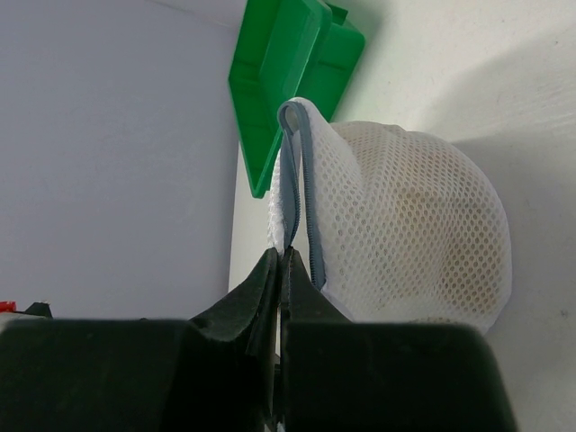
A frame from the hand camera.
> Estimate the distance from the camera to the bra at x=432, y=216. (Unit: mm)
167 millimetres
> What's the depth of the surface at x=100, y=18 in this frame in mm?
763 millimetres
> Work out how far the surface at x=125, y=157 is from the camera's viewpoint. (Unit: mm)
769 millimetres
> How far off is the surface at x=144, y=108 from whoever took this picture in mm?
792 millimetres
